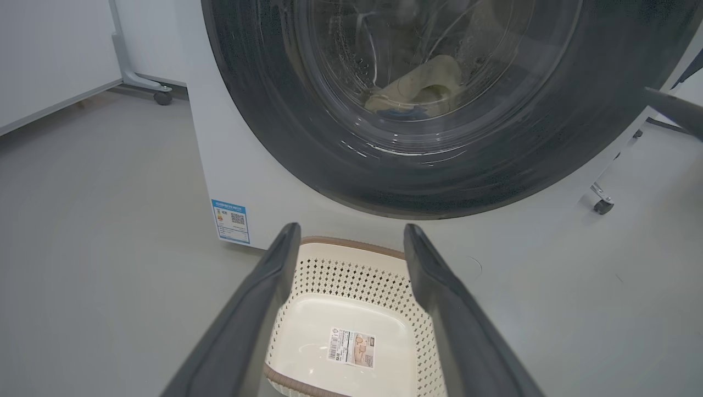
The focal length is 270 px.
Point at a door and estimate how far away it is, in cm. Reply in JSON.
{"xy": [307, 138], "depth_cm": 34.7}
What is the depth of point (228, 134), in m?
0.396
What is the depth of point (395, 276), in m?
0.485
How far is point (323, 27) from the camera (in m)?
0.333
